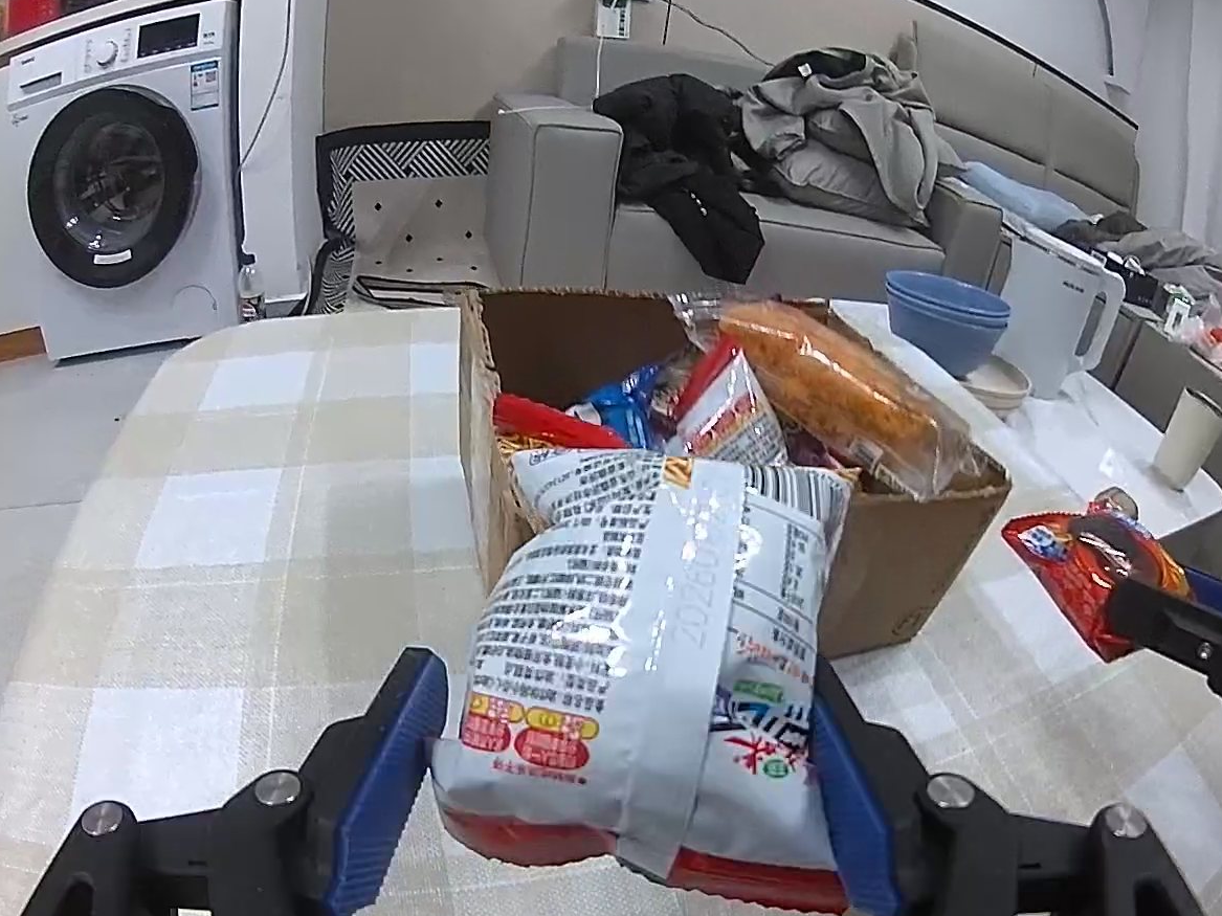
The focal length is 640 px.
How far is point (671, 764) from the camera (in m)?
0.08
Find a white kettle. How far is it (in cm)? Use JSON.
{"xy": [1060, 292], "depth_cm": 77.6}
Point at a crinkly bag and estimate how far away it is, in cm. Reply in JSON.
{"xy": [646, 642], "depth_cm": 8.4}
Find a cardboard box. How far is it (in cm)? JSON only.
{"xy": [536, 344], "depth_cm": 33.2}
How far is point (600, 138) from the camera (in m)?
1.23
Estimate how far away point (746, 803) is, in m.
0.08
